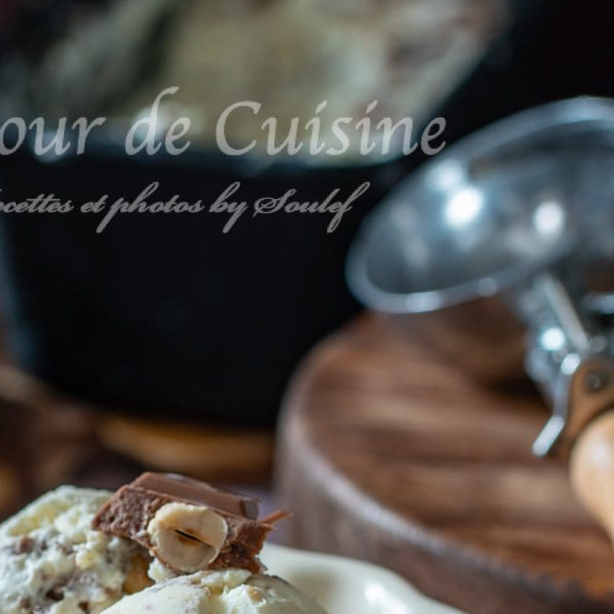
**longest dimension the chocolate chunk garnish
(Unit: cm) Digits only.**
2.4

